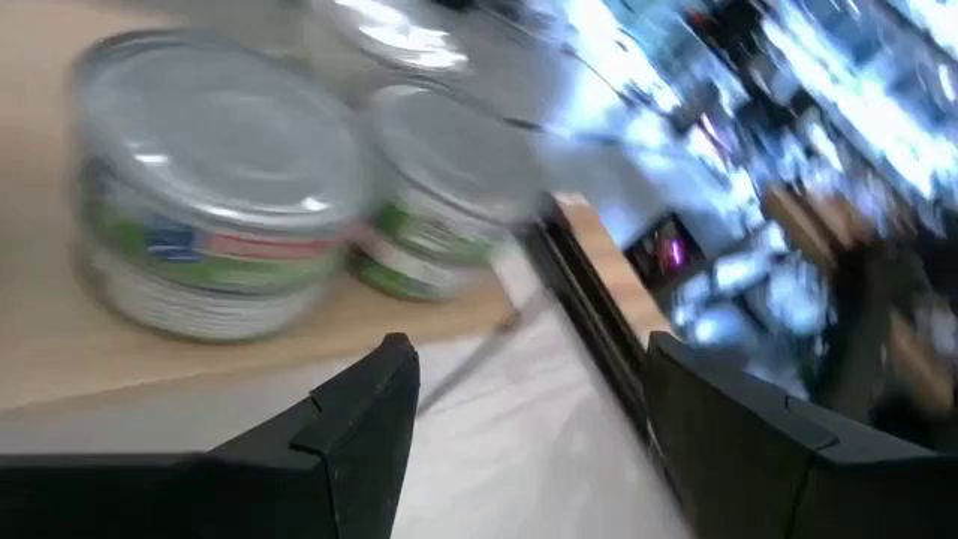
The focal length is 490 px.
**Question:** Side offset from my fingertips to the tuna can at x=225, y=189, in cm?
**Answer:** 8.2 cm left

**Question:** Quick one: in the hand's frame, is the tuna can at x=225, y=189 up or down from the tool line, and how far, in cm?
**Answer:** 3.2 cm up

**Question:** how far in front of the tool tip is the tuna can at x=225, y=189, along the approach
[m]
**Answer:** 0.037 m

